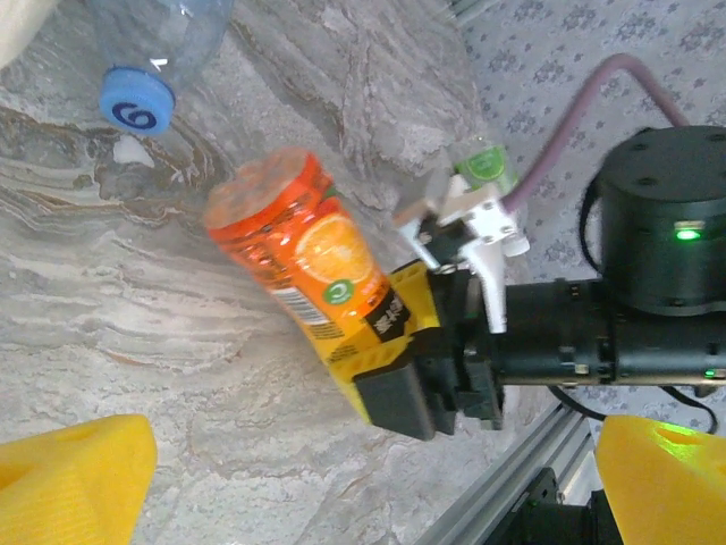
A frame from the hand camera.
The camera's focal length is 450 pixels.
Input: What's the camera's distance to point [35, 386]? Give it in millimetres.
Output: 183 mm
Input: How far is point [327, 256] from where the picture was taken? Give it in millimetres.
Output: 215 mm
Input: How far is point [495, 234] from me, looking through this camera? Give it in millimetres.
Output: 198 mm
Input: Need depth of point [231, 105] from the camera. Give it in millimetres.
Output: 306 mm
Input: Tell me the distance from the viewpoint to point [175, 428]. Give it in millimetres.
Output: 222 mm
